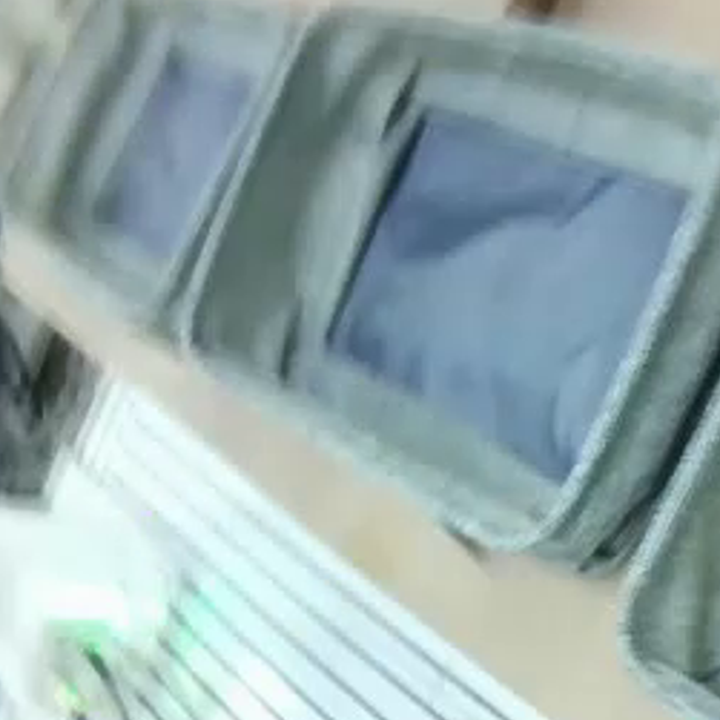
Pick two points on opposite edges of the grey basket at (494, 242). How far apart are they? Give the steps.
Actual size ≈ 22.6 cm
Opposite edges: (378, 468), (591, 42)
Size in the image = √((591 − 378)² + (468 − 42)²) = 476 px
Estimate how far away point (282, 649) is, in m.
0.828
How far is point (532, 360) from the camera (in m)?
0.545
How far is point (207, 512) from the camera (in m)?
0.906
